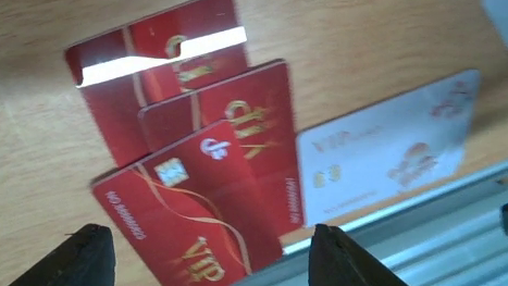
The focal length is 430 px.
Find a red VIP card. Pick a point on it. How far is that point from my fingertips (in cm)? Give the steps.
Where the fingertips would meet: at (211, 248), depth ≈ 9.5 cm
Red VIP card: at (184, 204), depth ≈ 16.1 cm
Ahead = object depth - fingertip depth = 16.1 - 9.5 = 6.6 cm
Right of the fingertips ≈ -1.0 cm
Down from the fingertips ≈ 0.7 cm
Straight-line distance = √(ahead² + right² + down²) = √(6.6² + (-1.0)² + 0.7²) = 6.7 cm
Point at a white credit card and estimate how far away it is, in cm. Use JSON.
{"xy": [397, 145], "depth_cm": 18.5}
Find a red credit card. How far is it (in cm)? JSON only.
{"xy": [254, 100], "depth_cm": 15.0}
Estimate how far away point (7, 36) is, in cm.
11.5
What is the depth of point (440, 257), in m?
0.240
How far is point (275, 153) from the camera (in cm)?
16.5
